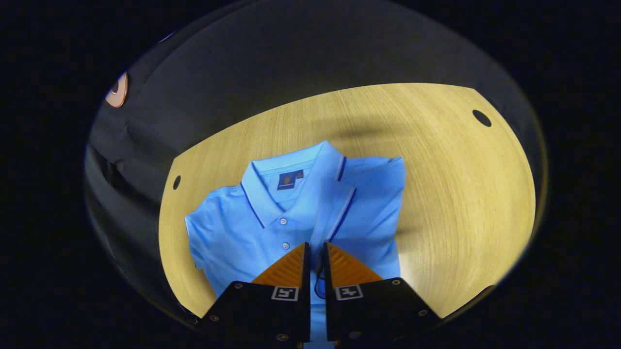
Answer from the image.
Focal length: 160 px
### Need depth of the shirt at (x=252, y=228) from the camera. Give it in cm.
20.8 centimeters

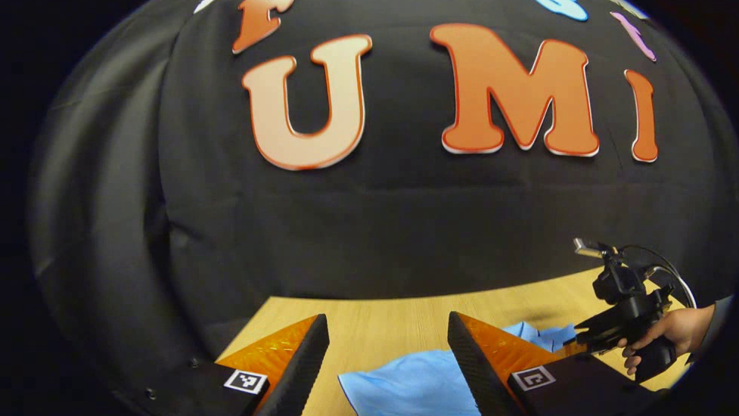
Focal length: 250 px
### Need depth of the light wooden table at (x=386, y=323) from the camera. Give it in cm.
46.9 centimeters

